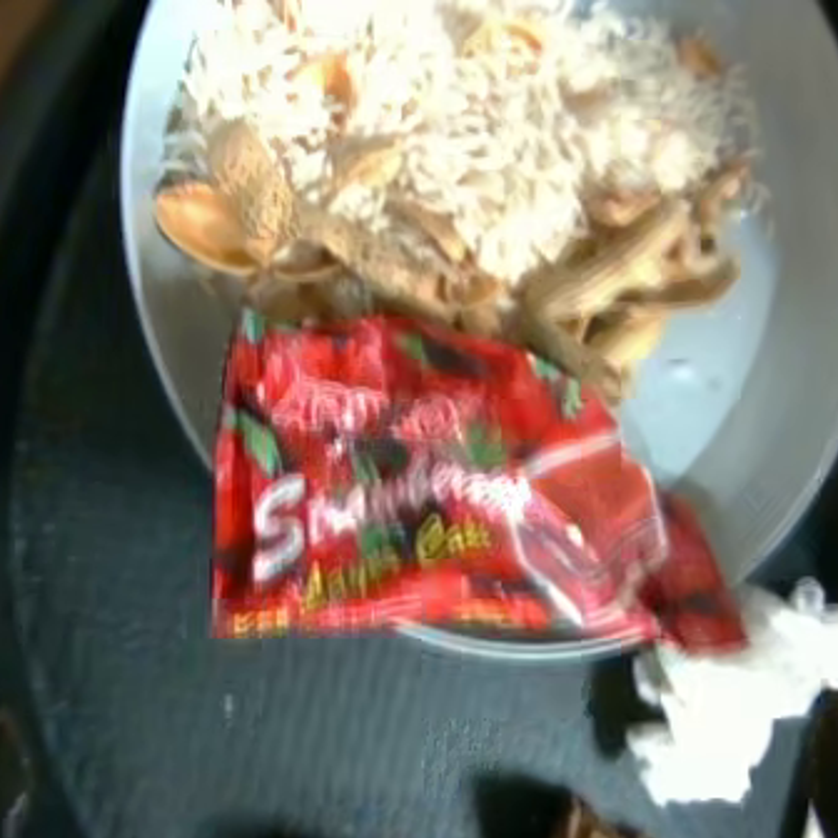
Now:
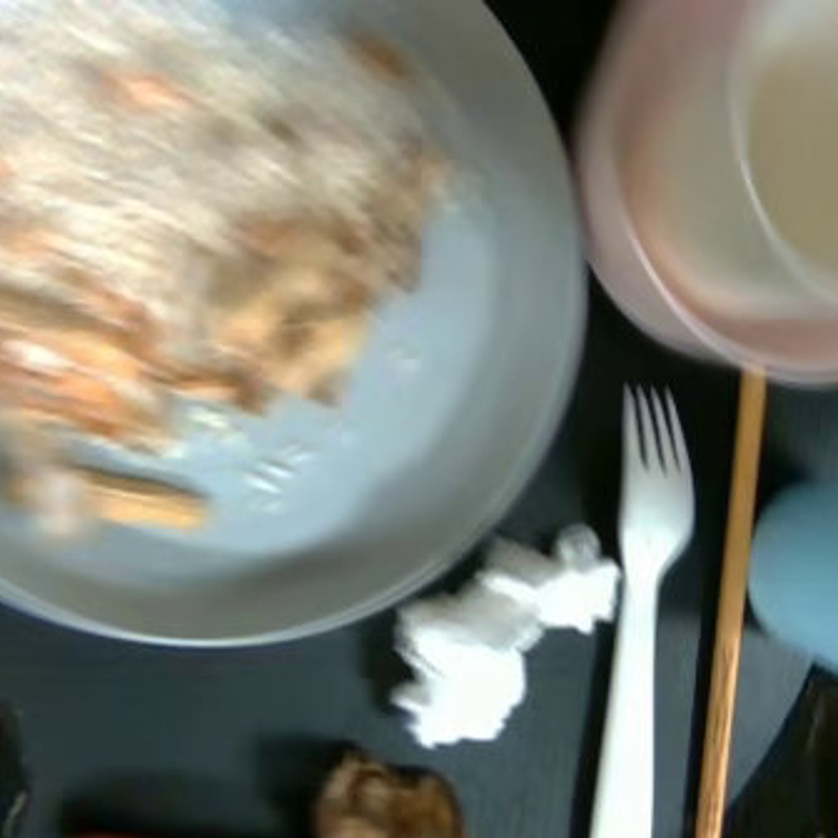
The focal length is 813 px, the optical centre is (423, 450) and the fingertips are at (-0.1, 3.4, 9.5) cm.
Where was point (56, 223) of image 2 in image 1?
[397, 149]
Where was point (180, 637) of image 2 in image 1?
[428, 627]
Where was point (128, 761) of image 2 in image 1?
[350, 777]
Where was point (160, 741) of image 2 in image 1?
[385, 759]
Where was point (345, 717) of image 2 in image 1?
[569, 758]
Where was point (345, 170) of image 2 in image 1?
[669, 153]
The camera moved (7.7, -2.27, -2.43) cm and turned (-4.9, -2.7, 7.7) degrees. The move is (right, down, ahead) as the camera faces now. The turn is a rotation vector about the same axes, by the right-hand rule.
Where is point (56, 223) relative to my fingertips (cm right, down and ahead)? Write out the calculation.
Match in image 1: (397, 149)
Lens distortion: small
With the camera's turn undone = (397, 149) rotated by (4.9, 2.7, -7.7) degrees = (389, 72)
Disparity in x = 389 - 56 = 333 px
Pixels from centre = 389 - 423 = -34 px
Depth = (focal length * move right - pixels from centre * move ahead) / disparity = (813 * 7.7 - (-34) * (-2.43)) / 333 = (6260.1 - 82.62) / 333 = 6177.48 / 333 = 18.6 cm
Right of the camera = (x - centre x) * depth / focal length = (56 - 423) * 18.6 / 813 = -8.4 cm
Down from the camera = (y - centre y) * depth / focal length = (223 - 450) * 18.6 / 813 = -5.2 cm
Offset = (right, down, depth) - fingertips = (-8.4, -5.2, 18.6) - (-0.1, 3.4, 9.5) = (-8.3, -8.6, 9.1) cm
Between the fingers? no
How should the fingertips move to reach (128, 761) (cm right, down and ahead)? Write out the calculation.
Match in image 1: (350, 777)
Lens distortion: small
With the camera's turn undone = (350, 777) rotated by (4.9, 2.7, -7.7) degrees = (428, 702)
Disparity in x = 428 - 128 = 300 px
Pixels from centre = 428 - 423 = 5 px
Depth = (focal length * move right - pixels from centre * move ahead) / disparity = (813 * 7.7 - 5 * (-2.43)) / 300 = (6260.1 - (-12.15)) / 300 = 6272.25 / 300 = 20.9 cm
Right of the camera: about -7.7 cm
Down from the camera: about 8.1 cm
Offset = (right, down, depth) - fingertips = (-7.7, 8.1, 20.9) - (-0.1, 3.4, 9.5) = (-7.6, 4.7, 11.4) cm
Between the fingers? no
